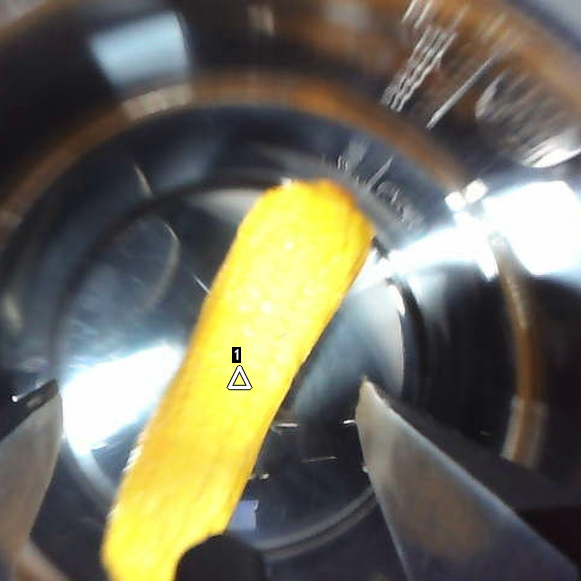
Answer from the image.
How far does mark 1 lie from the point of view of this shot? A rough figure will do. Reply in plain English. Around 15 cm.
